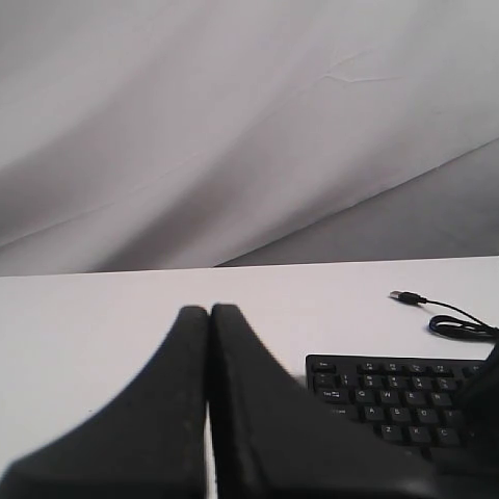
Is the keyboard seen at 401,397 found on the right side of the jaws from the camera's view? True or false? true
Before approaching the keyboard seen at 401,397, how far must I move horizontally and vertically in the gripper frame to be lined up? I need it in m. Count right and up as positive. (0.13, -0.15)
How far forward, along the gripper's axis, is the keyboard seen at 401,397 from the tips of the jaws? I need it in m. 0.18
